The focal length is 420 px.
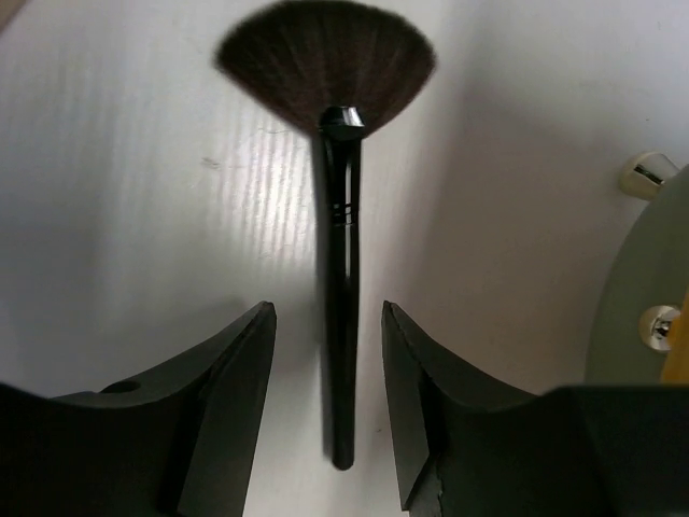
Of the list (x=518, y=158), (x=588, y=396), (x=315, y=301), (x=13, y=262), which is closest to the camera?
(x=588, y=396)

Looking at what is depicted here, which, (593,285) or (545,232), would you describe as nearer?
(545,232)

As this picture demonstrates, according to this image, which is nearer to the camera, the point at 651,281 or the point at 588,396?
the point at 588,396

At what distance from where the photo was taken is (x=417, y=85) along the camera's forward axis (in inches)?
6.67

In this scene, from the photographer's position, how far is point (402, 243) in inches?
7.37

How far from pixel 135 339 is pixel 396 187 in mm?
119

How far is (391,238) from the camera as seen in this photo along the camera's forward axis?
0.185m

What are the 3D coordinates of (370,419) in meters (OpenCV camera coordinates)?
(0.012, 0.071, 0.194)

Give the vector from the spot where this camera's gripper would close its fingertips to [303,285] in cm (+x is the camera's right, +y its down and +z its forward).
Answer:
(-1.1, -0.8, 2.3)

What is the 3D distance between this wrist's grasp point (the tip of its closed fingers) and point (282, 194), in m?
0.050

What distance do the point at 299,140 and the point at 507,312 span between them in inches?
5.35

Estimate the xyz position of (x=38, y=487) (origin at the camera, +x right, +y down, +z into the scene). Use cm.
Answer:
(-3.0, 2.2, 4.0)

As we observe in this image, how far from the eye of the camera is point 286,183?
16.4 cm

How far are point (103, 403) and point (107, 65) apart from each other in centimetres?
12.1

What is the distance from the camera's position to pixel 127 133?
14.1 cm

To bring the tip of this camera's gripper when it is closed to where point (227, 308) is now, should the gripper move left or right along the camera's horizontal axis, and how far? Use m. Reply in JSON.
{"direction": "left", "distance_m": 0.039}

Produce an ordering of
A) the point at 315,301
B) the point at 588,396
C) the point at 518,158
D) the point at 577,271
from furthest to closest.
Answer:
the point at 577,271
the point at 518,158
the point at 315,301
the point at 588,396

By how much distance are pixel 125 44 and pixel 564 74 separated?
0.197 metres

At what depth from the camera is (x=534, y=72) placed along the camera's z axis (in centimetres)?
20.1

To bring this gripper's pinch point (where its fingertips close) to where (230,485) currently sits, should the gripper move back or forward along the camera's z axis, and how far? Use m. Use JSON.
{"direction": "back", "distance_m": 0.054}

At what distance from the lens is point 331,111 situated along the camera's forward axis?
15.9 cm

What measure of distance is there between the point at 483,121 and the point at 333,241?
0.093m

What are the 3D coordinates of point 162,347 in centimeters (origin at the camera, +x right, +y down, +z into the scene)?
(-6.8, 3.0, 15.5)

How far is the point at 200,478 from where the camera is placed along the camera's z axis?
7.6 centimetres

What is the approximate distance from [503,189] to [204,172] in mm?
138

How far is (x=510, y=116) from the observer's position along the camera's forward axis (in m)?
0.200

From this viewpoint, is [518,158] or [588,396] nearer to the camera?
[588,396]
